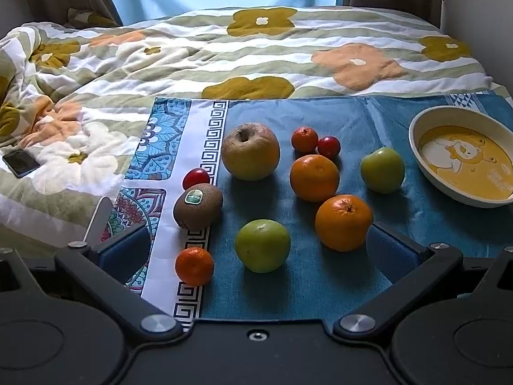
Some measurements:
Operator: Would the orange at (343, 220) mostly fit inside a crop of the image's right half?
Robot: yes
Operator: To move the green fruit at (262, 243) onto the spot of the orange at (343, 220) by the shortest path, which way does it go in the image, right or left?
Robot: right
